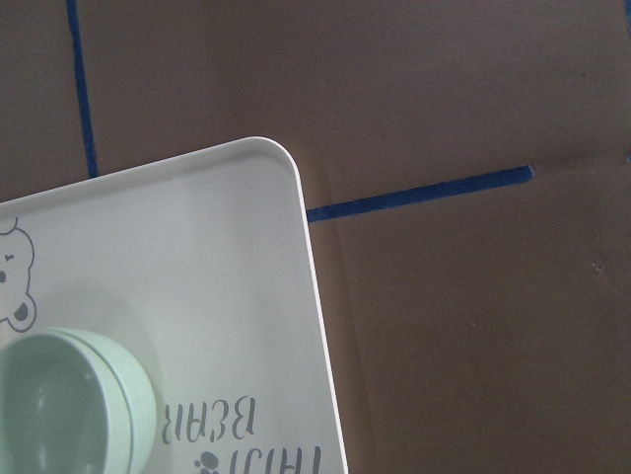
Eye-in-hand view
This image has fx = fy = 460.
**So how far away from us is the spot at 32,270 in this picture? Answer in centimetres. Leave out the unit.**
39.1

**Which one is closer up, the spot at 104,377 or the spot at 76,255?**
spot at 104,377

**Judging by depth only, is the spot at 197,145 nearer to the viewer than the spot at 500,43?**
no

**Check whether the distance from the camera to the spot at 321,411 is below 20 centimetres.**
no

